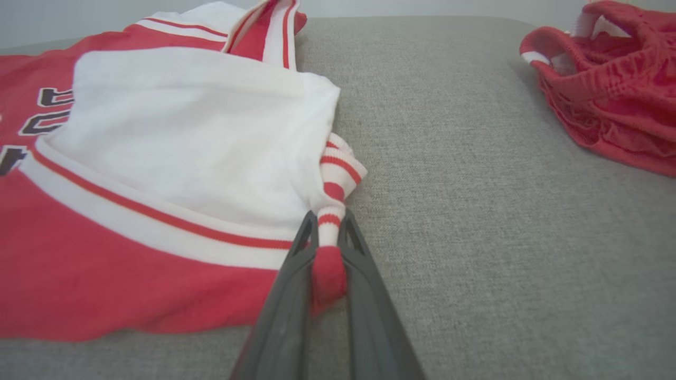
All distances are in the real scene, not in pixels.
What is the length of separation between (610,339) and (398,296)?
0.080 meters

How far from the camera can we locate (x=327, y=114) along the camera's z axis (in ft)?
0.438

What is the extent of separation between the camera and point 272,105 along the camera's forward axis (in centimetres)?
13.8

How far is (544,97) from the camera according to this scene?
176 mm

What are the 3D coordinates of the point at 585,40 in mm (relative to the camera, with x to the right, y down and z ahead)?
(176, -121, 175)

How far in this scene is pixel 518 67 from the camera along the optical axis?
0.205 metres

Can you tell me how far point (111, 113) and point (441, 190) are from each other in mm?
164

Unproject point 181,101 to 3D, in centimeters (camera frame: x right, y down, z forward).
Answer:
(-7.7, -5.3, 12.5)

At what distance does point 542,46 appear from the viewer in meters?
0.185

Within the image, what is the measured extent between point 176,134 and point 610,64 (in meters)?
0.213

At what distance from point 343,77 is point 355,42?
0.070 meters

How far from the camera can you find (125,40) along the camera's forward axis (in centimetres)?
20.6

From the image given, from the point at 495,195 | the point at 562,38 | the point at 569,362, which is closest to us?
the point at 569,362

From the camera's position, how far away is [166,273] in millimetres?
94

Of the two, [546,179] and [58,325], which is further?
[546,179]

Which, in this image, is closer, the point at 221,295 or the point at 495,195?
the point at 221,295

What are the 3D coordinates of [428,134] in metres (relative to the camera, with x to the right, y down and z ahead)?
(0.051, -0.043, 0.147)

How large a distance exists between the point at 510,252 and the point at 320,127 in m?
0.101

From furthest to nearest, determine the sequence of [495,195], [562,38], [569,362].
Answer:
[562,38], [495,195], [569,362]

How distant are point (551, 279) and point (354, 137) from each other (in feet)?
0.365

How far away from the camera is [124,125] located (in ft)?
0.392

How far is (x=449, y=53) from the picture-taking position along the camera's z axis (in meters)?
0.218

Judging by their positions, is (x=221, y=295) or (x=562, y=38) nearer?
(x=221, y=295)
